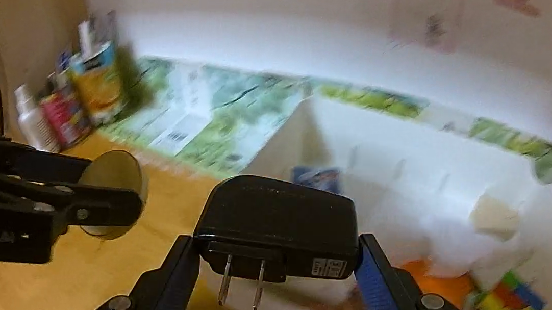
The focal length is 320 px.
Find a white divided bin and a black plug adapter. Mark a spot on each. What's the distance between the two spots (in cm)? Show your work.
White divided bin: at (404, 170), depth ≈ 36.1 cm
Black plug adapter: at (265, 230), depth ≈ 10.5 cm
Difference across the image ≈ 15.8 cm
Depth difference = 36.1 - 10.5 = 25.6 cm
Total distance = √(difference across the image² + depth difference²) = √(15.8² + 25.6²) = 30.1 cm
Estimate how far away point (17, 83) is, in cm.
36.2
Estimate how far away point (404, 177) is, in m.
0.366
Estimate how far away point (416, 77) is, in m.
0.317
